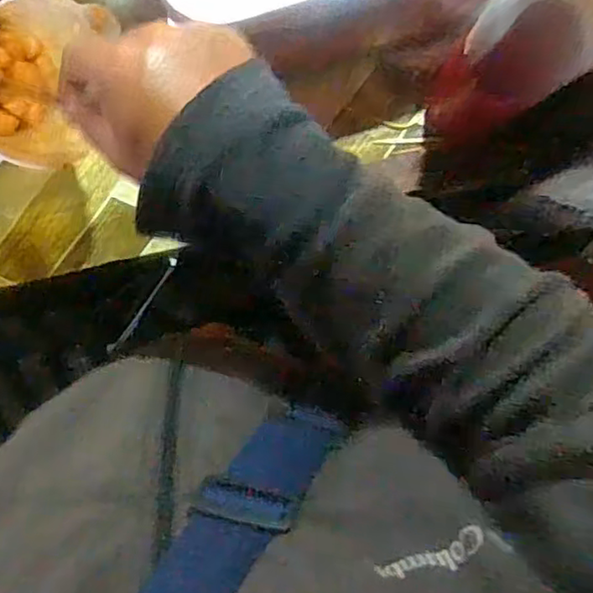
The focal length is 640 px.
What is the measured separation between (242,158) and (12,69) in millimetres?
296

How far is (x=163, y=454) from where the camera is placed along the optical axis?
12.58 inches

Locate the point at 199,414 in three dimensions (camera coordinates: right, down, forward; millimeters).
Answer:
(-55, 63, 346)

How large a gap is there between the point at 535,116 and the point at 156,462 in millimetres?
373

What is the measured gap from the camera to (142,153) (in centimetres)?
30.8

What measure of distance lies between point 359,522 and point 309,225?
135 mm

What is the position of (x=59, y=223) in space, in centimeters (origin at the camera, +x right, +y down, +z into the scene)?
(-20.9, -6.5, 53.0)

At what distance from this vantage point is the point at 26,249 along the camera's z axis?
52.9cm

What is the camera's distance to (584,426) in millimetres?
294

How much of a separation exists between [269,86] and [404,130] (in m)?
0.259

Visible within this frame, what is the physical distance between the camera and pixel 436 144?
21.72 inches

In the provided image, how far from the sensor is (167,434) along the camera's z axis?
0.332 metres

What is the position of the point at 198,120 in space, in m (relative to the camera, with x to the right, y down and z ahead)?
(-0.049, -0.086, 0.305)

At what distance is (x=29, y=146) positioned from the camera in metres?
0.500

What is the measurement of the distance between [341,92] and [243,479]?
13.73 inches

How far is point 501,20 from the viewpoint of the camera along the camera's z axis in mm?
424

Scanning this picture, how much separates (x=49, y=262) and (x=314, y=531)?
1.194ft

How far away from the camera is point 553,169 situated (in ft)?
1.669
